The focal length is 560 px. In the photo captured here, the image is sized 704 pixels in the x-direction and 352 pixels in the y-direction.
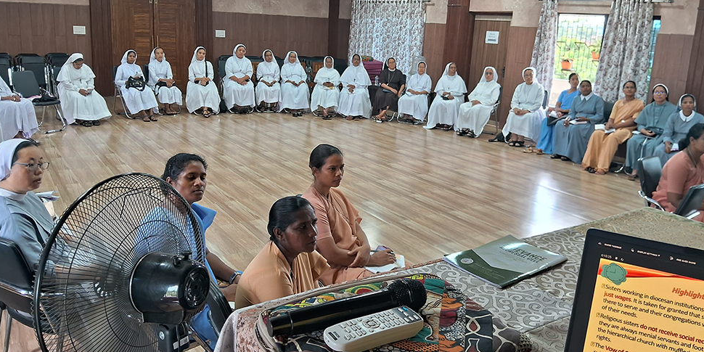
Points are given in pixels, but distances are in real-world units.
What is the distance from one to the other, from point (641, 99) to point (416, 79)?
12.3 ft

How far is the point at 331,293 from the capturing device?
4.46 ft

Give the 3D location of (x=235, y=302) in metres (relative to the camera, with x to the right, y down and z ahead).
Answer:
(-0.39, 0.42, 1.88)

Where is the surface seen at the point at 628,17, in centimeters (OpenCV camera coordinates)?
(368, -211, 750)

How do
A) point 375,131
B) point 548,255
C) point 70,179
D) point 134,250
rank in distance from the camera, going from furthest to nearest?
1. point 375,131
2. point 70,179
3. point 548,255
4. point 134,250

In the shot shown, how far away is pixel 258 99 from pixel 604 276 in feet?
32.1

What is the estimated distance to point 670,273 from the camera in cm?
91

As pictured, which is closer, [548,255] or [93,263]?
[93,263]

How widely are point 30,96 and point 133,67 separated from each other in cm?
176

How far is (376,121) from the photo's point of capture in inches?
394

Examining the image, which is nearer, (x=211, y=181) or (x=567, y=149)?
(x=211, y=181)

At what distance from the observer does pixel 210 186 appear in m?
5.47

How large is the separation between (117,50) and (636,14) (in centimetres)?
865

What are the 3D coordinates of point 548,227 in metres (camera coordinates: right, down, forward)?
(1.64, 0.43, 4.71)

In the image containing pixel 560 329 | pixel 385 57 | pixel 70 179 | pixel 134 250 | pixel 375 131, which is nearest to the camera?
pixel 134 250

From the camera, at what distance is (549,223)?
482 cm

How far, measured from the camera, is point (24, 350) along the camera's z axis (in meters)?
2.62

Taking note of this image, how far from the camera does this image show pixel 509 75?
9.26 metres

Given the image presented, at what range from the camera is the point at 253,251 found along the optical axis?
154 inches

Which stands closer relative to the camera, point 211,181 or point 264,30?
point 211,181

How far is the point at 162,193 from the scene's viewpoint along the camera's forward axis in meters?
1.29

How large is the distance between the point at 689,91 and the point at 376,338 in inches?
284

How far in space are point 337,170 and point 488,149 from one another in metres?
5.62
